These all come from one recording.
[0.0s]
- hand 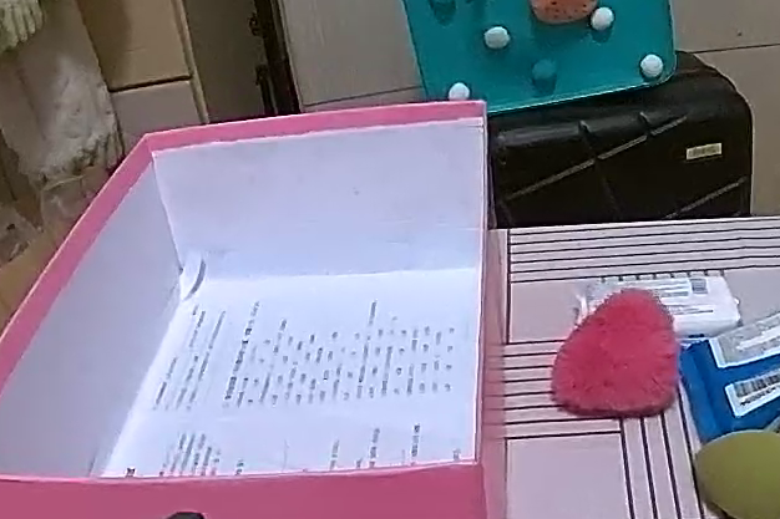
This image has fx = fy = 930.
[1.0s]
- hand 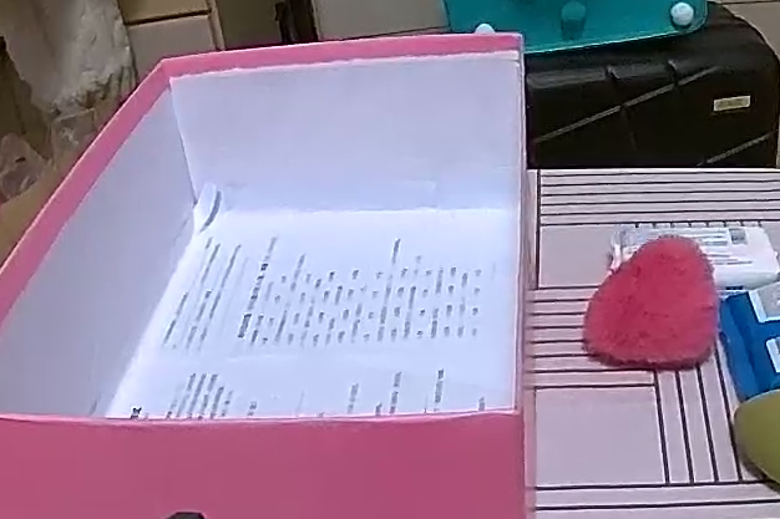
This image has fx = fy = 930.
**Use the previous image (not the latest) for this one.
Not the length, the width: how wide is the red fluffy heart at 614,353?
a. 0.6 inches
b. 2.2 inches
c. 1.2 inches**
b

